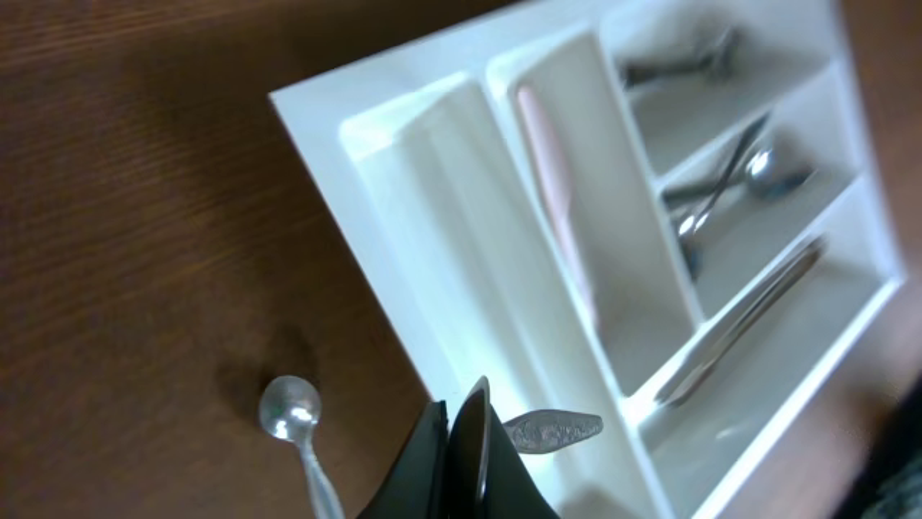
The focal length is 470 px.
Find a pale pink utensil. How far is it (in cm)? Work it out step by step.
Position in the image: (555, 180)
Edges: (532, 90), (588, 314)
Apparent span = sqrt((588 - 532)^2 + (314 - 90)^2) = 231 px
Actual span: about 14.7 cm
Distance from the camera = focal length * actual span / apparent span = 470 * 14.7 / 231 = 29.9 cm
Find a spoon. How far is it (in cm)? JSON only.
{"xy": [290, 402], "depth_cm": 21.9}
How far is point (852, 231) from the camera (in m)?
0.418
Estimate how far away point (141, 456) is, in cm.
19.8
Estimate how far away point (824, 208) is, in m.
0.372
